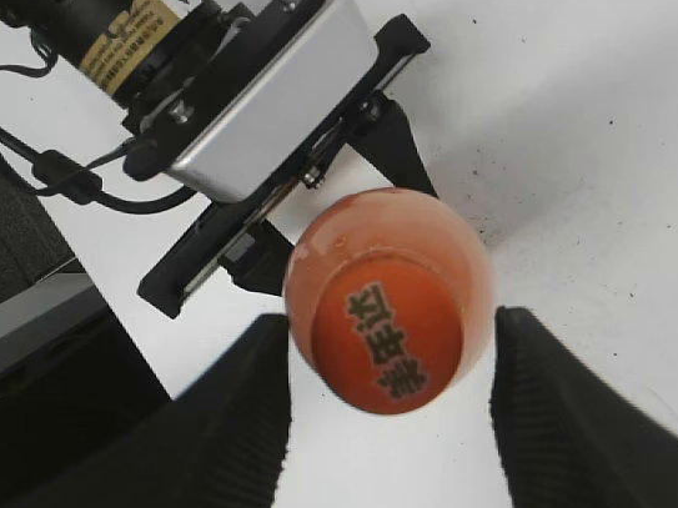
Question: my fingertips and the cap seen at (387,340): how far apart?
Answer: 8 mm

